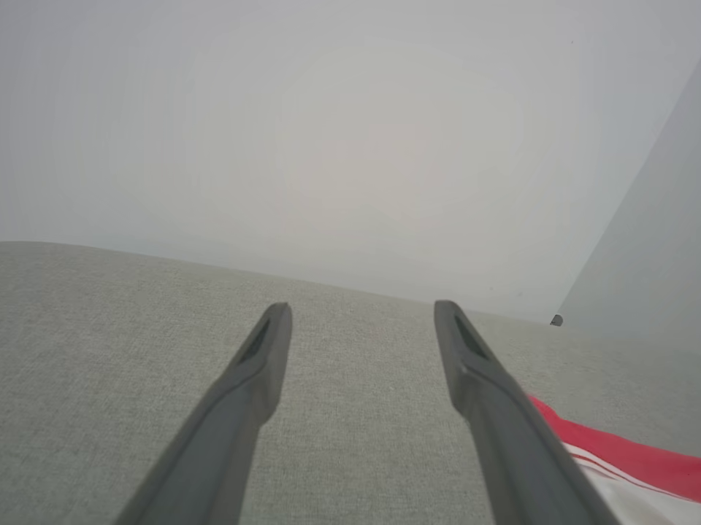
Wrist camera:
what is distance between point (x=458, y=202) and point (x=388, y=196)
Give it in centimeters. Roughly 12.2 cm.
Find how much deeper point (x=458, y=202) is than point (x=349, y=453) in this image. Give it in centimeters. Roughly 36.9 cm.
Of point (x=376, y=211) and point (x=176, y=351), which sits deeper in the scene? Point (x=376, y=211).
Measure how far point (x=176, y=351) and point (x=349, y=453) are from each other. Give it in centimeters. Roughly 15.0 cm.
What's the distance from my viewpoint to point (x=437, y=203)? Give it in centimeters. Roughly 60.0 cm.
Tell me how far into the scene point (x=569, y=246) sits, measured from the camera. Give it in centimeters. Roughly 65.6 cm.
